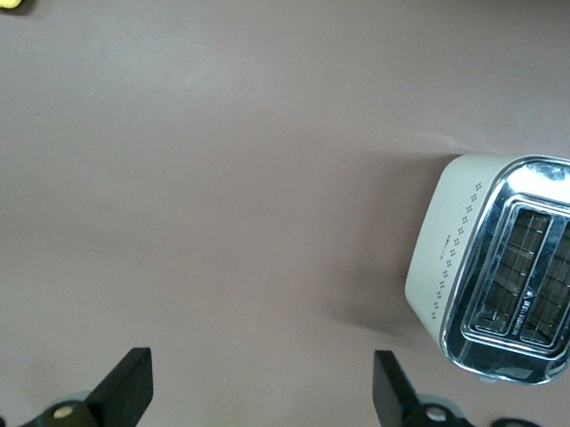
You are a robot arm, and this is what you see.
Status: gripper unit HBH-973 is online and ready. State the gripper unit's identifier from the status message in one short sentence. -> The gripper unit's identifier is HBH-973.
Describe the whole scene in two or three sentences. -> A white or cream toaster with a shiny metal top sits at the right edge of a plain greyish surface. Two dark gripper fingers reach in from the bottom, and a bit of something yellow shows in the top left corner.
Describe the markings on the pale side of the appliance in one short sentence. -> A line of small dark dot clusters runs along its side.
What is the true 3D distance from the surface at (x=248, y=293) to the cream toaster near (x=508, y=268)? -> 36.5 centimetres.
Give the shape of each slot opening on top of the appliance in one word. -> Rectangular
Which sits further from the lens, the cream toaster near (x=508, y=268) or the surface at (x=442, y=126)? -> The surface at (x=442, y=126).
